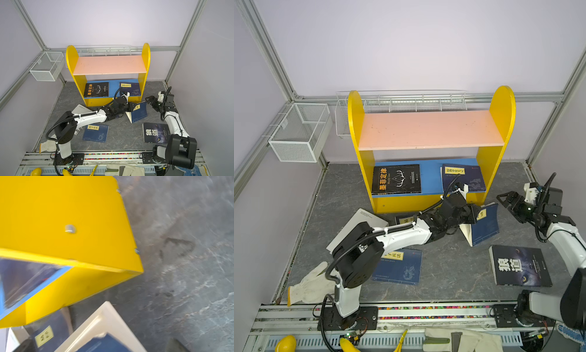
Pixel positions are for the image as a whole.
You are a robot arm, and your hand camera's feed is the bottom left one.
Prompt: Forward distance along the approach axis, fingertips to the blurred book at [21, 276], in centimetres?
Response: 12.8 centimetres

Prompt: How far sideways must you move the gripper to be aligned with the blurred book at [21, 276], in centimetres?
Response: Left by 11.1 centimetres

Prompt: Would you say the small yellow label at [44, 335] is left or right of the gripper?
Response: Left

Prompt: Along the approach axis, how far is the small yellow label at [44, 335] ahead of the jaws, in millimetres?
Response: 243 millimetres

